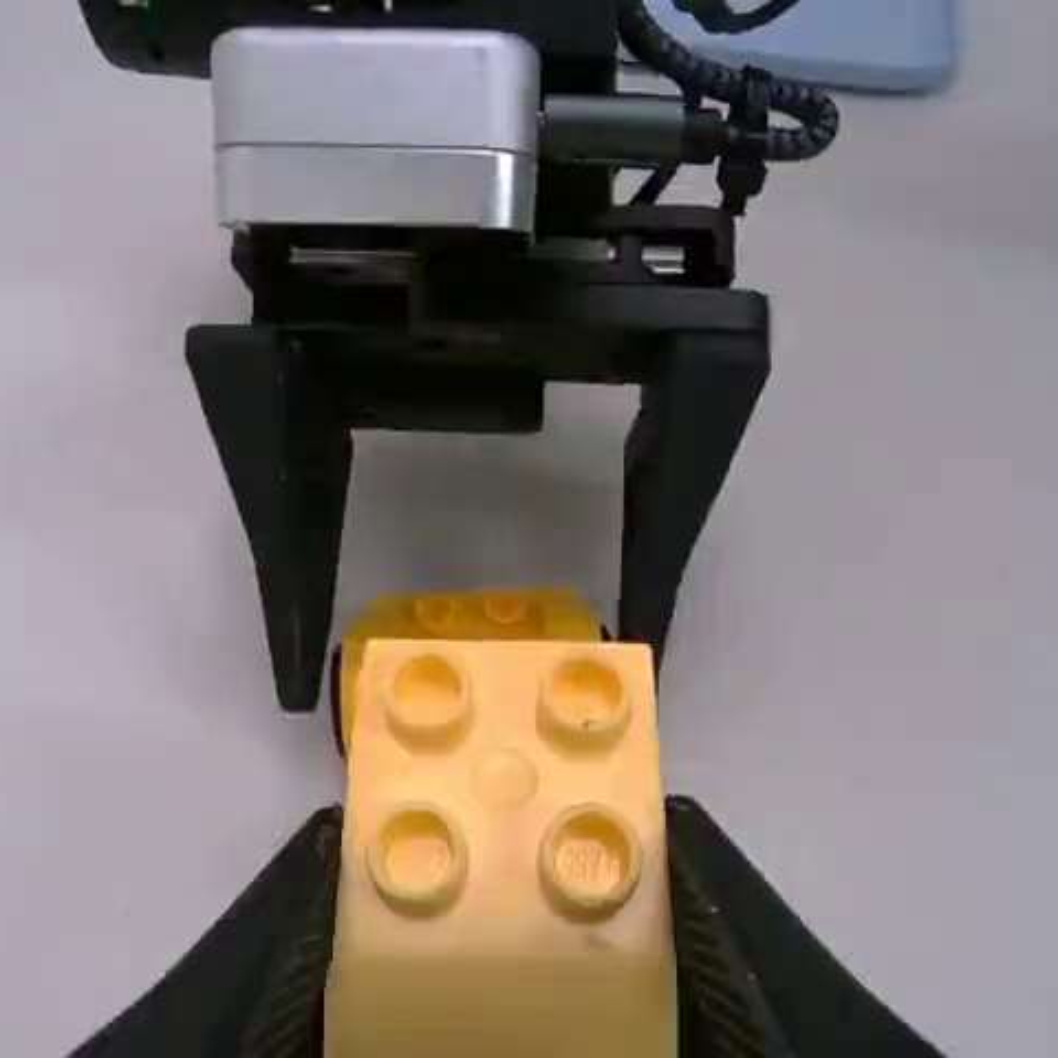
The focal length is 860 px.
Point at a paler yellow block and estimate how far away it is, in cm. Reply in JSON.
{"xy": [505, 995], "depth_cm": 7.8}
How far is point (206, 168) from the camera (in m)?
0.364
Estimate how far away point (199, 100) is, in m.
0.401
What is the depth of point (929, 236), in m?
0.325
